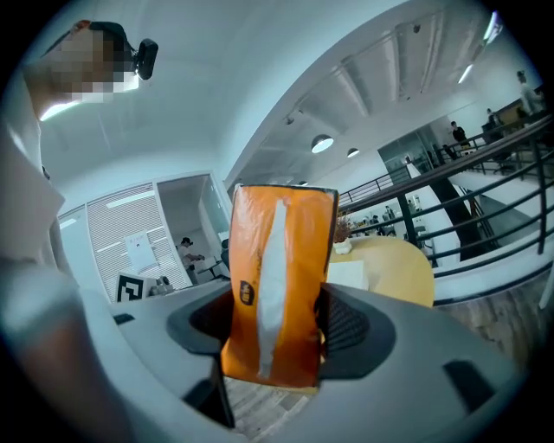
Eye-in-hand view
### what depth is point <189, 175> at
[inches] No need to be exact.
64 inches

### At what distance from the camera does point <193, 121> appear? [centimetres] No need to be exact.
180 centimetres

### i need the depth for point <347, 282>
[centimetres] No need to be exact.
38 centimetres

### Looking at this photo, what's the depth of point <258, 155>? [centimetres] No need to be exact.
360 centimetres

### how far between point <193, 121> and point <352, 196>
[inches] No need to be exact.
215 inches

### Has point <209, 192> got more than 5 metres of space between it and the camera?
no

